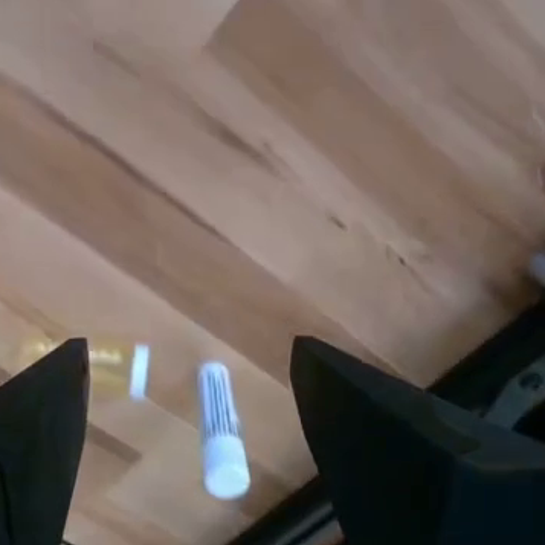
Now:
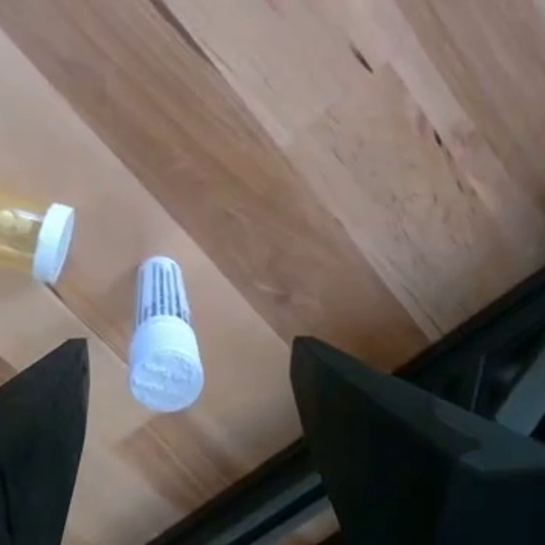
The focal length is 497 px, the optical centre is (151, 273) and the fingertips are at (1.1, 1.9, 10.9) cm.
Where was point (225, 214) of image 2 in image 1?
[251, 329]
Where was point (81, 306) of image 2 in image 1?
[162, 398]
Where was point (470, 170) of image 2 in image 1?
[430, 277]
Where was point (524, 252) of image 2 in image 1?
[482, 323]
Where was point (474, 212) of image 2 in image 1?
[437, 303]
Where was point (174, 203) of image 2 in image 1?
[215, 327]
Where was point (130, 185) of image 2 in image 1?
[182, 320]
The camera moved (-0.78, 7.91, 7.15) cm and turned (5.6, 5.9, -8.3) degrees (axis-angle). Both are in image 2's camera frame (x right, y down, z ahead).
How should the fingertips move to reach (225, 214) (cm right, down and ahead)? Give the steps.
In image 1: (251, 329)
Lens distortion: small
Without the rotation = (251, 329) rotated by (-5.6, -5.9, 8.3) degrees = (187, 388)
Disparity in y = 388 - 214 = 174 px
Pixels from centre = 388 - 273 = 115 px
Depth = (focal length * move down - pixels from centre * move ahead) / disparity = (497 * 7.91 - 115 * 7.15) / 174 = (3931.27 - 822.25) / 174 = 3109.02 / 174 = 17.9 cm
Right of the camera = (x - centre x) * depth / focal length = (225 - 151) * 17.9 / 497 = 2.7 cm
Down from the camera = (y - centre y) * depth / focal length = (214 - 273) * 17.9 / 497 = -2.1 cm
Offset = (right, down, depth) - fingertips = (2.7, -2.1, 17.9) - (1.1, 1.9, 10.9) = (1.6, -4.0, 7.0) cm
Would closing now pinch that exact spot? no
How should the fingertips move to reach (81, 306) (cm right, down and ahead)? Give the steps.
In image 1: (162, 398)
Lens distortion: small
Without the rotation = (162, 398) rotated by (-5.6, -5.9, 8.3) degrees = (88, 448)
Disparity in y = 448 - 306 = 142 px
Pixels from centre = 448 - 273 = 175 px
Depth = (focal length * move down - pixels from centre * move ahead) / disparity = (497 * 7.91 - 175 * 7.15) / 142 = (3931.27 - 1251.25) / 142 = 2680.02 / 142 = 18.9 cm
Right of the camera = (x - centre x) * depth / focal length = (81 - 151) * 18.9 / 497 = -2.7 cm
Down from the camera = (y - centre y) * depth / focal length = (306 - 273) * 18.9 / 497 = 1.3 cm
Offset = (right, down, depth) - fingertips = (-2.7, 1.3, 18.9) - (1.1, 1.9, 10.9) = (-3.8, -0.6, 8.0) cm
Would closing now pinch that exact spot? no
